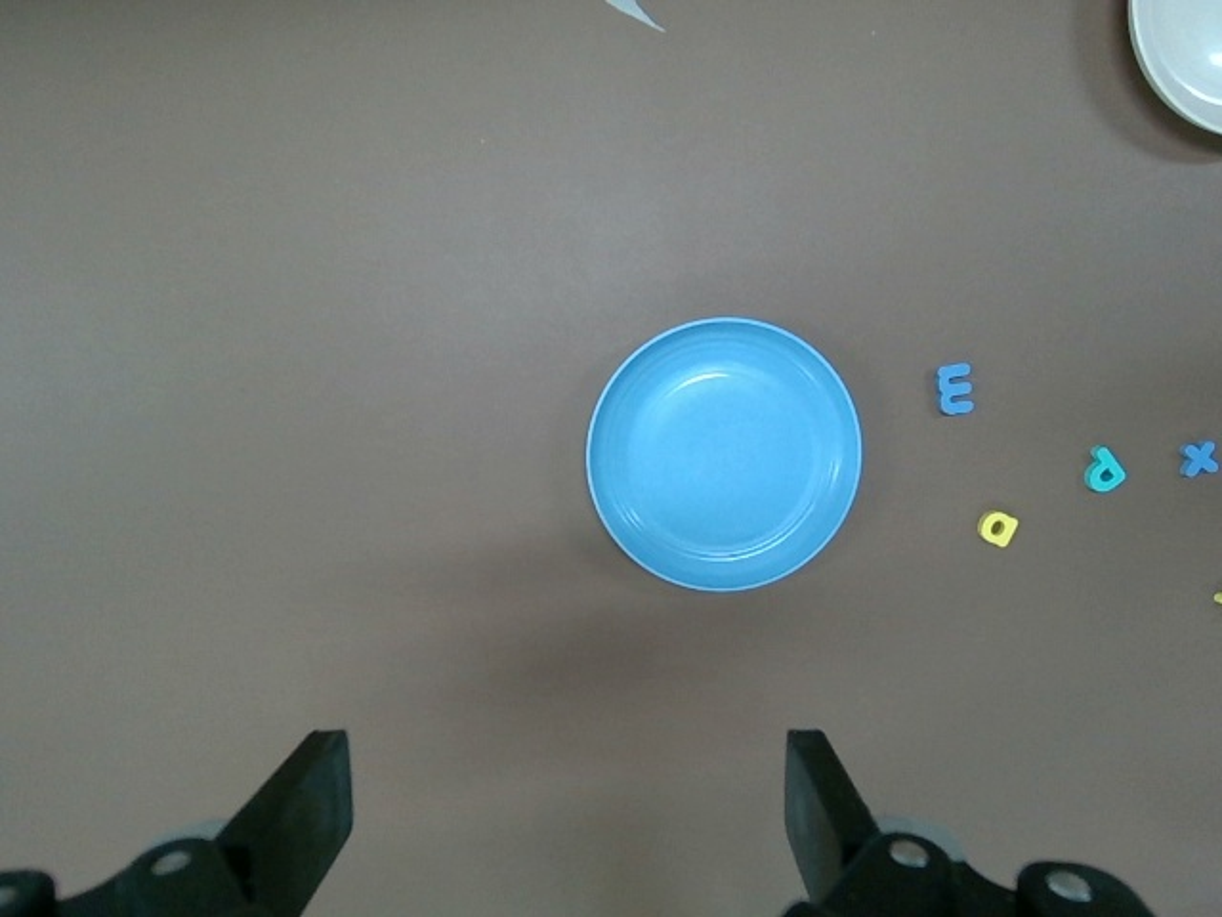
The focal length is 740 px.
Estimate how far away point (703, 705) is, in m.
0.579
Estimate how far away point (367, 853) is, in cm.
59.3
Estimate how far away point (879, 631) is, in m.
0.574
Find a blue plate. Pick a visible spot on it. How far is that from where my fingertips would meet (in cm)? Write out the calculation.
Where the fingertips would meet: at (570, 746), depth ≈ 16.4 cm
Blue plate: at (722, 447), depth ≈ 54.6 cm
Forward = object depth − fingertip depth = 54.6 − 16.4 = 38.2 cm
Right of the fingertips ≈ 8.8 cm
Down from the fingertips ≈ -7.6 cm
Straight-line distance = √(forward² + right² + down²) = √(38.2² + 8.8² + (-7.6)²) = 39.9 cm
